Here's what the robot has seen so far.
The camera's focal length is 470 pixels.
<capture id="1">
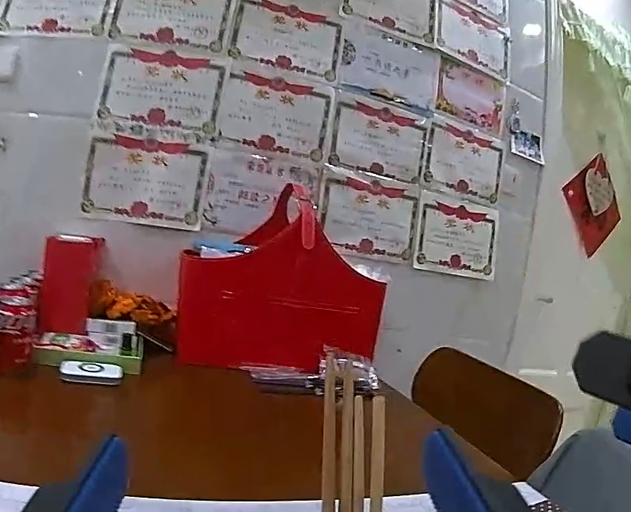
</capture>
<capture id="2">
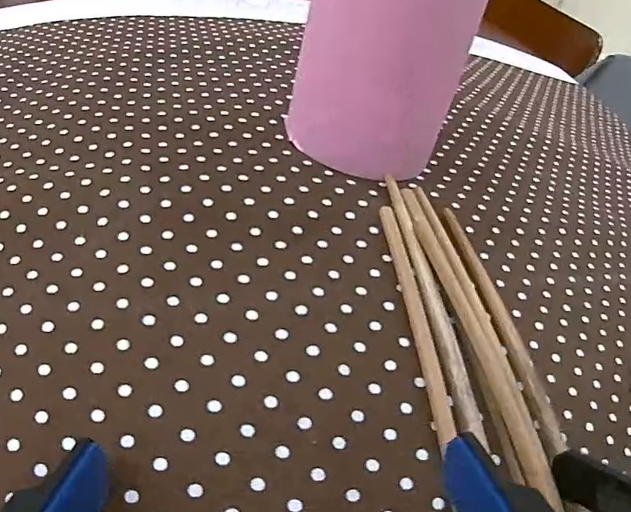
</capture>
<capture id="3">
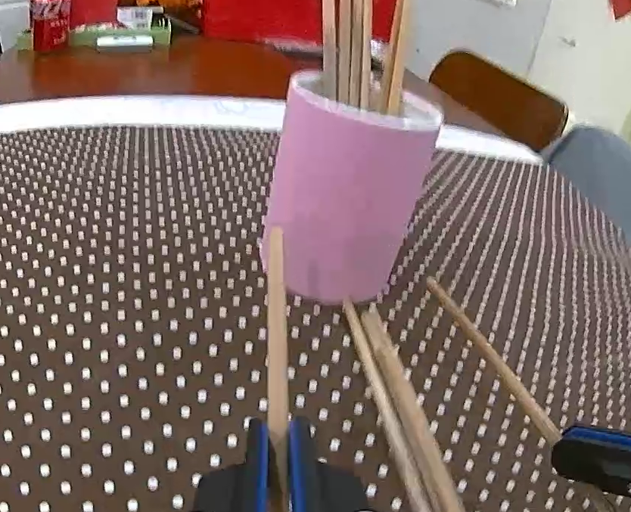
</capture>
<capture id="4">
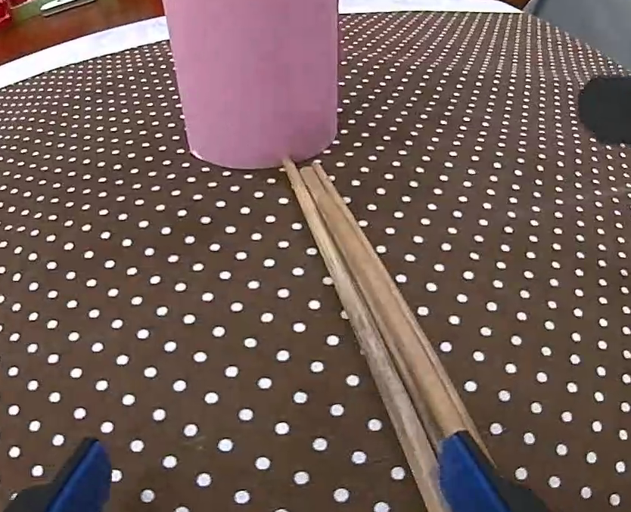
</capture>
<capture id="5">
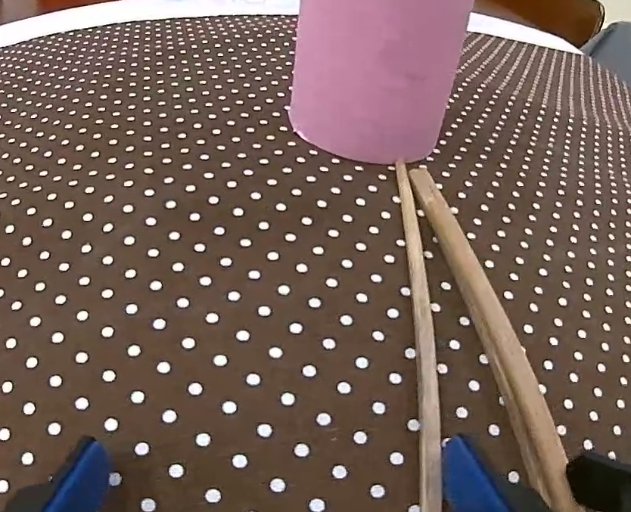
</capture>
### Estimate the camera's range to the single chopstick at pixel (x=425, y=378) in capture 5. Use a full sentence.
Judging by eye, the single chopstick at pixel (x=425, y=378) in capture 5 is 13.9 cm from the camera.

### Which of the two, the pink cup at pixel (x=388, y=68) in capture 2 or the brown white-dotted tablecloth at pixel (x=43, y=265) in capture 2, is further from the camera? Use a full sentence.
Of the pink cup at pixel (x=388, y=68) in capture 2 and the brown white-dotted tablecloth at pixel (x=43, y=265) in capture 2, the more remote from the camera is the pink cup.

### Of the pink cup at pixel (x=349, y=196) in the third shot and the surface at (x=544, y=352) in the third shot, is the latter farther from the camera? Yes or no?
yes

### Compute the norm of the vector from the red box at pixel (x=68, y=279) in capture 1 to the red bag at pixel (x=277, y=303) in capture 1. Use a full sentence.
As the crow flies, the red box at pixel (x=68, y=279) in capture 1 to the red bag at pixel (x=277, y=303) in capture 1 is 41.1 cm.

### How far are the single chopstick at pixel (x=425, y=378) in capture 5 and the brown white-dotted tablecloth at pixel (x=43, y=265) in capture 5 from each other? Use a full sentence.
The estimated distance from the brown white-dotted tablecloth at pixel (x=43, y=265) in capture 5 to the single chopstick at pixel (x=425, y=378) in capture 5 is 14.1 cm.

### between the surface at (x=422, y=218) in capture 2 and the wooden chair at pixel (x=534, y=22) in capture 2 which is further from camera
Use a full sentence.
Of the surface at (x=422, y=218) in capture 2 and the wooden chair at pixel (x=534, y=22) in capture 2, the one farther from the camera is the wooden chair at pixel (x=534, y=22) in capture 2.

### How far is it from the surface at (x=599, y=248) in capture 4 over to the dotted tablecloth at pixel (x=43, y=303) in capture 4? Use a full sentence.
The 3D distance between the surface at (x=599, y=248) in capture 4 and the dotted tablecloth at pixel (x=43, y=303) in capture 4 comes to 24.6 cm.

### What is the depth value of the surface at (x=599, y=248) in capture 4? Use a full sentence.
The surface at (x=599, y=248) in capture 4 appears at a camera distance of 19.3 cm.

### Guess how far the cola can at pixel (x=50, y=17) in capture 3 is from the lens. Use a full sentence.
The image puts the cola can at pixel (x=50, y=17) in capture 3 at a depth of 61.6 cm.

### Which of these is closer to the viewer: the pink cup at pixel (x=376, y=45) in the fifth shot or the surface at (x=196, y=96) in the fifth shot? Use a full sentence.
Between the pink cup at pixel (x=376, y=45) in the fifth shot and the surface at (x=196, y=96) in the fifth shot, the one more in the foreground is the pink cup at pixel (x=376, y=45) in the fifth shot.

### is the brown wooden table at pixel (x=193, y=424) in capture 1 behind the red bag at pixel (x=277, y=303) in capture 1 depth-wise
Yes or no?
no

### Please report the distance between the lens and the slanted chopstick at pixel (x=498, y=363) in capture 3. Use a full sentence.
From the lens, the slanted chopstick at pixel (x=498, y=363) in capture 3 is about 25.0 cm away.

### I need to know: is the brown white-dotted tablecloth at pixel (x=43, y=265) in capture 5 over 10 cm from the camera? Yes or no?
yes

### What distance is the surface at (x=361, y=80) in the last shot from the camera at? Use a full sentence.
The distance from the camera to the surface at (x=361, y=80) in the last shot is 19.7 cm.

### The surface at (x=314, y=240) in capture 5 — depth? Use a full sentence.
Along the camera's viewing axis, the surface at (x=314, y=240) in capture 5 is 17.9 cm out.

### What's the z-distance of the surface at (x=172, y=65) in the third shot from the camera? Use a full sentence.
The distance between the lens and the surface at (x=172, y=65) in the third shot is 63.3 cm.

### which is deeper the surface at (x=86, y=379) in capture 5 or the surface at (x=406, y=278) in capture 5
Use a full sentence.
Of the surface at (x=86, y=379) in capture 5 and the surface at (x=406, y=278) in capture 5, the more remote from the camera is the surface at (x=406, y=278) in capture 5.

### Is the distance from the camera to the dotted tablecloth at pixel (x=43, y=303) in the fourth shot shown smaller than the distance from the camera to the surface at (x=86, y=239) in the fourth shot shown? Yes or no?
yes

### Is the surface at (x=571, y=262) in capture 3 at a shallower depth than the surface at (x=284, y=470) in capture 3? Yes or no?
no

